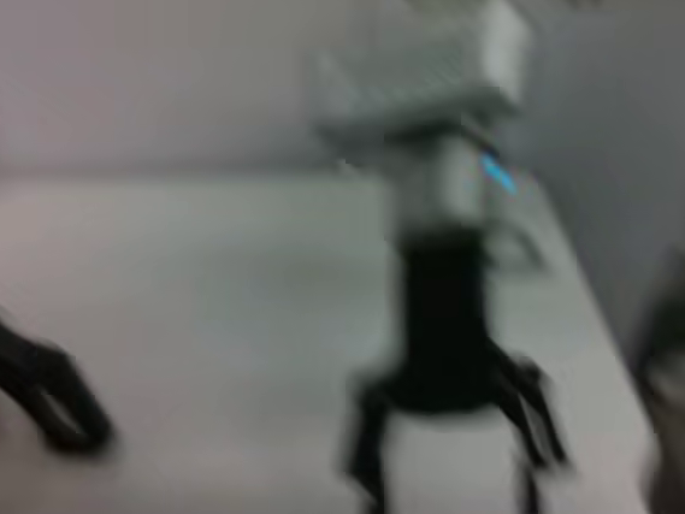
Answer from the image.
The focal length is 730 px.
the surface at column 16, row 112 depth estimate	75.4 cm.
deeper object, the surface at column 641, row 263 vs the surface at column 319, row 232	The surface at column 641, row 263.
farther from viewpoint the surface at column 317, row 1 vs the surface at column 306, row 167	The surface at column 306, row 167.
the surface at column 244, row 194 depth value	84.4 cm.
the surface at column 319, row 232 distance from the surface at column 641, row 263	43.6 cm.
